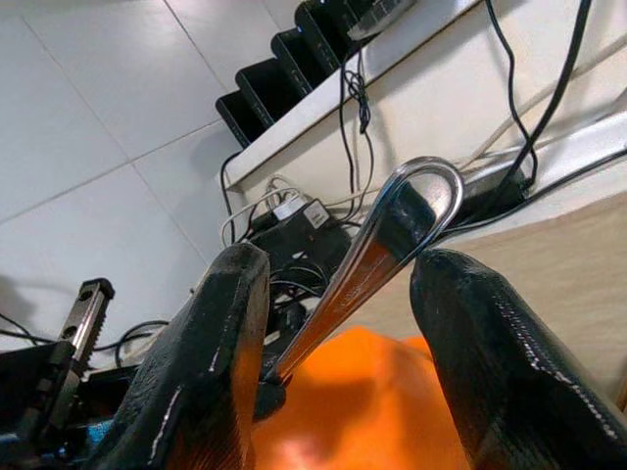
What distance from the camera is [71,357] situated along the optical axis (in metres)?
0.145

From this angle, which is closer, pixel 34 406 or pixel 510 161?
pixel 34 406

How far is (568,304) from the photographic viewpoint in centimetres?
25.2

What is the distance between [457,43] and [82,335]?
0.441 metres

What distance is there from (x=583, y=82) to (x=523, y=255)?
0.190 metres

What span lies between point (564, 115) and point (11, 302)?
2.397ft

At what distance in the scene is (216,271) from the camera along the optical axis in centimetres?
7.8

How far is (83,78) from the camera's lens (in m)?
0.697

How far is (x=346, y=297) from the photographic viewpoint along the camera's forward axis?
0.345 ft

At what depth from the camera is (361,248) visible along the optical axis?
0.329ft

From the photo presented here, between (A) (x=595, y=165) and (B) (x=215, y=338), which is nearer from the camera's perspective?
(B) (x=215, y=338)

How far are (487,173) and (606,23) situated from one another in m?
0.171

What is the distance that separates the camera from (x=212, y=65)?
0.857m

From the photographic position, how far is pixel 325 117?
0.577 meters

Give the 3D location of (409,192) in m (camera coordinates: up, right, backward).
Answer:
(0.009, 0.023, -0.093)

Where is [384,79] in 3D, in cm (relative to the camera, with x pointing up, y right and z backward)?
(19.3, 9.3, -49.9)

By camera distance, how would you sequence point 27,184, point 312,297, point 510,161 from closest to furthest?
point 510,161 → point 312,297 → point 27,184

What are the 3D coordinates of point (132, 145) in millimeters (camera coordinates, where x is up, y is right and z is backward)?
(156, -326, -715)

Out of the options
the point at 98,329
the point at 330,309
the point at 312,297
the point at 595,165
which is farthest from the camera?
the point at 312,297

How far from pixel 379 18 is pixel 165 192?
0.499 m

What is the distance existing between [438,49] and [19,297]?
64.3 cm

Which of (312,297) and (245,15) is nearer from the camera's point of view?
(312,297)

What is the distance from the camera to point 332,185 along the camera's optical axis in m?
0.637
